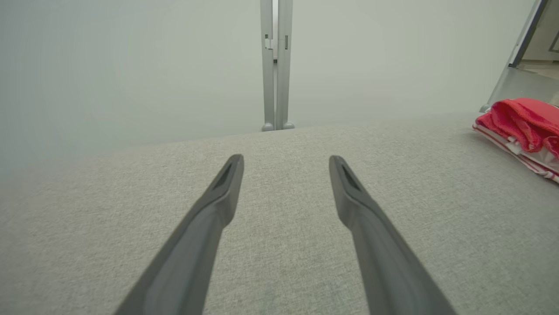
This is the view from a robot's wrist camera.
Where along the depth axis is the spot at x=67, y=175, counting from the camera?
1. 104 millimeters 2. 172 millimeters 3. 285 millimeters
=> 3. 285 millimeters
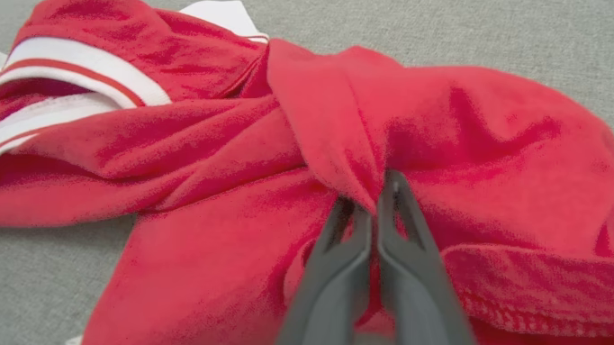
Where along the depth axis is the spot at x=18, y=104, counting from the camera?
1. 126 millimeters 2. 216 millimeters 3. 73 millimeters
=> 2. 216 millimeters
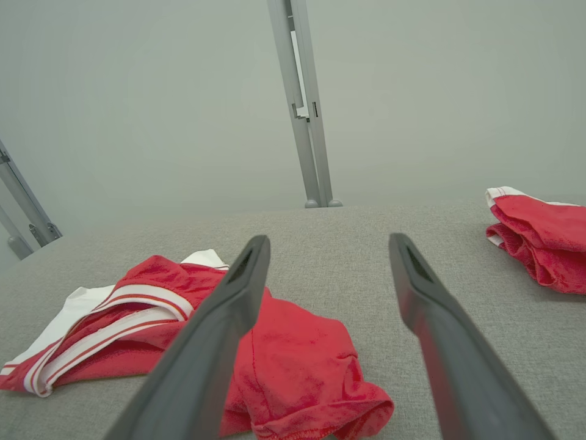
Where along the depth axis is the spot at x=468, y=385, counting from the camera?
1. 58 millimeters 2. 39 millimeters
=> 1. 58 millimeters
